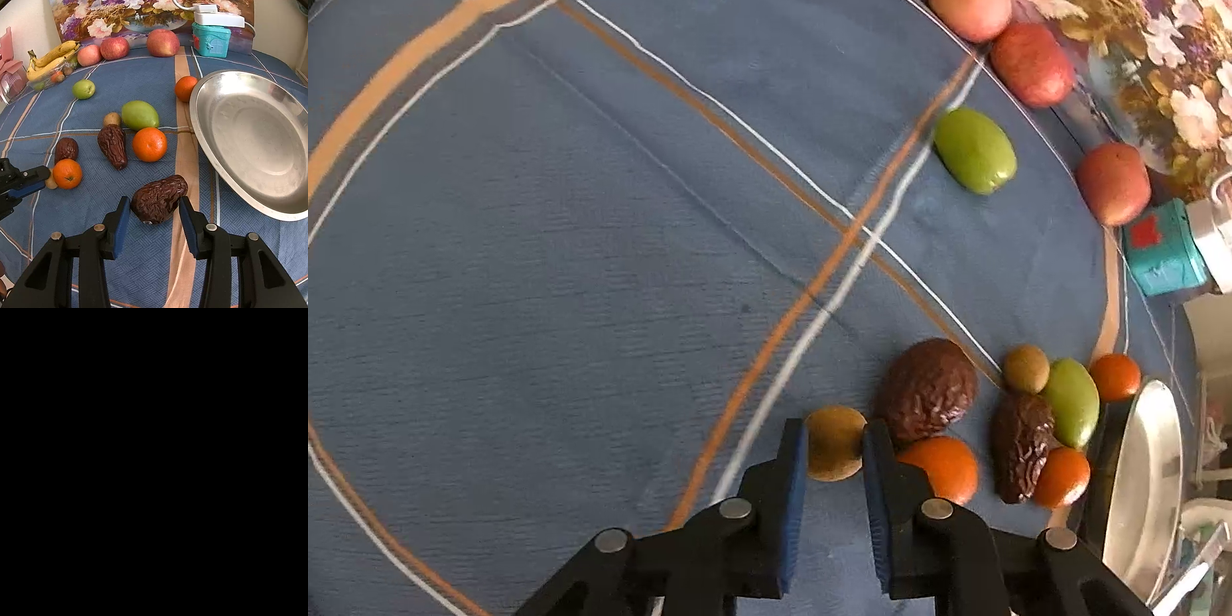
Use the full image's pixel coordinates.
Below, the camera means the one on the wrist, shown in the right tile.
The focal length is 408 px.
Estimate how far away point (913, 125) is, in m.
0.199
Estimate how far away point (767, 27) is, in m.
0.166
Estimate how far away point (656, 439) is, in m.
0.112
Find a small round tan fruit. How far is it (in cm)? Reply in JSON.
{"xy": [833, 452], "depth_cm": 12.4}
